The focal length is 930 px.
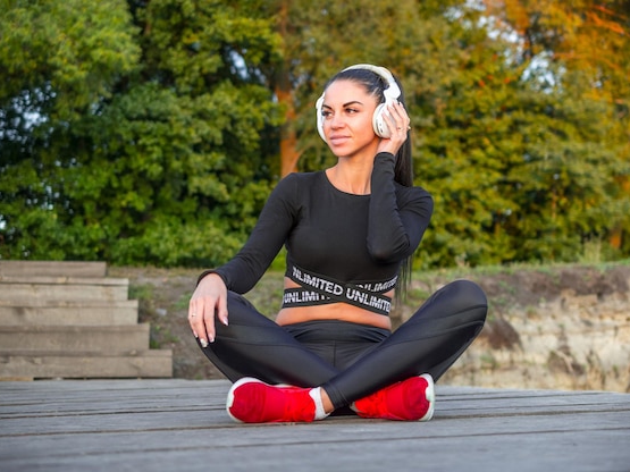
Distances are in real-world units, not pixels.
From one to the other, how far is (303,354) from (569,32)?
16.9 meters

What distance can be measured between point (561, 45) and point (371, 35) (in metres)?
5.46

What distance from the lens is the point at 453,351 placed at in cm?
313

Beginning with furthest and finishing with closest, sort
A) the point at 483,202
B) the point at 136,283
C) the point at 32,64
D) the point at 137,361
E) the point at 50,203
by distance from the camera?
the point at 483,202 > the point at 50,203 > the point at 32,64 > the point at 136,283 > the point at 137,361

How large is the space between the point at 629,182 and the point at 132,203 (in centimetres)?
980

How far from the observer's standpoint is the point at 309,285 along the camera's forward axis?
329cm

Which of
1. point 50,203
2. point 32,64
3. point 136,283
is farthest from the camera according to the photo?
point 50,203

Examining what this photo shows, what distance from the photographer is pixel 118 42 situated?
11.6 m

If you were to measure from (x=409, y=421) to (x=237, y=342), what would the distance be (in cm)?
61

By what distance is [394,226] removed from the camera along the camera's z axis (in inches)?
124

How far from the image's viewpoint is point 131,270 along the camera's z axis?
1165cm

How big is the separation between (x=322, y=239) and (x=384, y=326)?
1.32ft

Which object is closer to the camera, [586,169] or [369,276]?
[369,276]

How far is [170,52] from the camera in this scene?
50.6 feet

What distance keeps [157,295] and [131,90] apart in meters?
6.68

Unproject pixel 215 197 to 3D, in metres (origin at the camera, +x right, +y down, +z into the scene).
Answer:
(-1.69, -0.64, 15.82)

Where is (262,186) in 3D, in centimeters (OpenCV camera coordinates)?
(-93, -88, 1671)

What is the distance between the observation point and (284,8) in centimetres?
1611

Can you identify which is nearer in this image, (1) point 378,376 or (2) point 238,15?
(1) point 378,376

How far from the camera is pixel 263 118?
1650 centimetres

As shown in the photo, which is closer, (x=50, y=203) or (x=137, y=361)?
(x=137, y=361)

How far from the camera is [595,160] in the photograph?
1746 cm

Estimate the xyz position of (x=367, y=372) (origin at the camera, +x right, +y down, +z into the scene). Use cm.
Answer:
(16, 43, 295)
